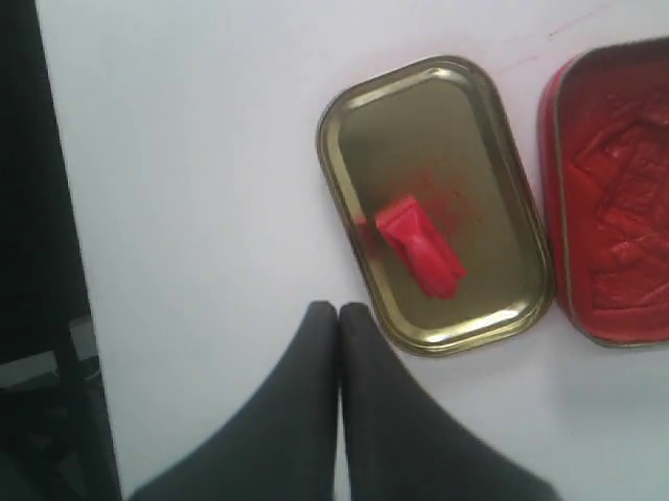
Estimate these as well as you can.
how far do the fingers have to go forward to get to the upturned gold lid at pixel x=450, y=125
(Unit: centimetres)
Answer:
Around 15.1 centimetres forward.
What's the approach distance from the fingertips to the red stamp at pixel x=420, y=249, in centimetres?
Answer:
About 12.5 centimetres along the axis.
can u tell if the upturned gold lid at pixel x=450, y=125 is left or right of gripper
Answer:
Right, as far as I can tell.
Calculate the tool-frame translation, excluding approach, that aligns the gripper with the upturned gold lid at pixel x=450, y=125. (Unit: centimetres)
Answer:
It's 5.9 centimetres right and 3.0 centimetres up in the gripper's frame.
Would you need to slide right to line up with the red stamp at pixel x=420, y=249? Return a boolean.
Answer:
true
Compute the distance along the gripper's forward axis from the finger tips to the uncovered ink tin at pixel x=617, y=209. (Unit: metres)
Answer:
Approximately 0.131 metres.
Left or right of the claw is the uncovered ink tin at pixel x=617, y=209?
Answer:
Right, judging by the image.
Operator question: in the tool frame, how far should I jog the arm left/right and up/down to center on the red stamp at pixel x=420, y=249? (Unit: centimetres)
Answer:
The in-plane displacement from the gripper axis to the red stamp at pixel x=420, y=249 amounts to 4.4 centimetres right and 2.5 centimetres down.
